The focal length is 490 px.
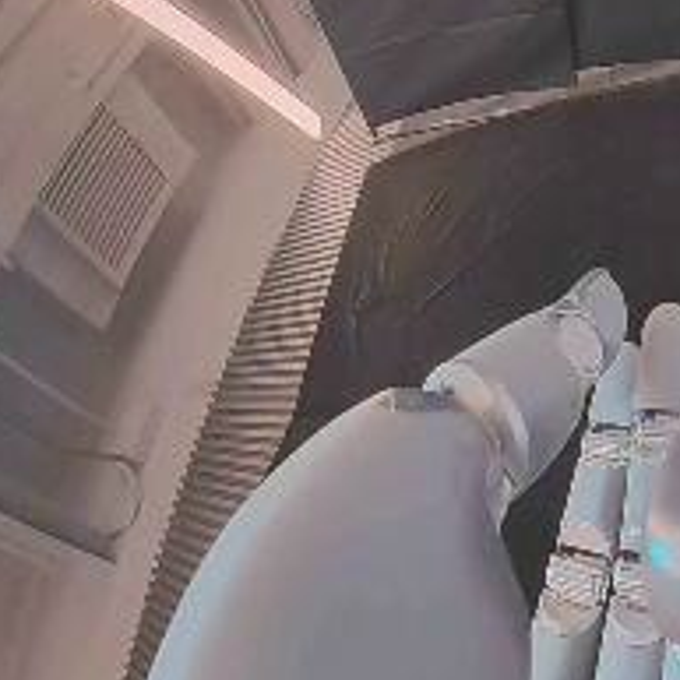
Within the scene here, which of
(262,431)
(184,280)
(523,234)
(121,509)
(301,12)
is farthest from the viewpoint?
(301,12)

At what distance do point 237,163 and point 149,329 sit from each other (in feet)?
2.72

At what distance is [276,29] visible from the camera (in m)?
2.67

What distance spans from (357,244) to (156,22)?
907mm

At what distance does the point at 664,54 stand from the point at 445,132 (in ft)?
2.10

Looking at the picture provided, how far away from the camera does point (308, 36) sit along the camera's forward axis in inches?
105.42

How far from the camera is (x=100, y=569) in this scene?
1.51 m

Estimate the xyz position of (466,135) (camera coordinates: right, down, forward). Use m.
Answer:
(0.334, -0.476, 1.315)

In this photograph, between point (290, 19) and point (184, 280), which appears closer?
point (184, 280)

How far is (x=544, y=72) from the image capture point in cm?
115.1

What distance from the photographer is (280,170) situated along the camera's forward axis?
81.11 inches

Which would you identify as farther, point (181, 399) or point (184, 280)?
point (184, 280)

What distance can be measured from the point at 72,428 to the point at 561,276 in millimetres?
1815

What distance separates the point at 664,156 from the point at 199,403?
1.39m

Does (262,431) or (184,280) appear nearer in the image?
(262,431)

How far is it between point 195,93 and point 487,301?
191.2 centimetres

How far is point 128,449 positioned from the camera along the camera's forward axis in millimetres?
1685

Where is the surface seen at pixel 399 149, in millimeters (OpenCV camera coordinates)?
(170, -487, 1510)

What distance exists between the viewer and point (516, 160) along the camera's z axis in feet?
3.66

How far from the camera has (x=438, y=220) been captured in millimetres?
1186

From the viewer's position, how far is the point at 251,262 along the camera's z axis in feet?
5.82

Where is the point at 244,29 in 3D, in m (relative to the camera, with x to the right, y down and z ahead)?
(-0.583, -1.364, 2.565)

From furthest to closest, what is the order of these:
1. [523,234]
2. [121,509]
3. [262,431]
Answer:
[121,509]
[262,431]
[523,234]
